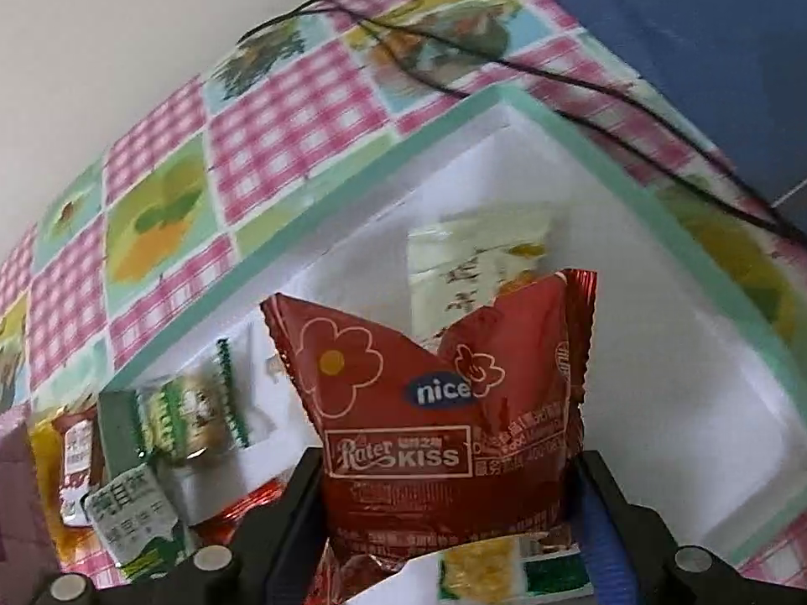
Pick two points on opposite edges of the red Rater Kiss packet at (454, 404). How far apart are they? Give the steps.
Physical span ≈ 5.5 cm
Endpoints: (323, 442), (585, 367)
Apparent span = sqrt((585 - 323)^2 + (442 - 367)^2) = 273 px
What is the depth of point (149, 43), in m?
0.36
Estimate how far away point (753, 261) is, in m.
0.20
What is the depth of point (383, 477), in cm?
9.0
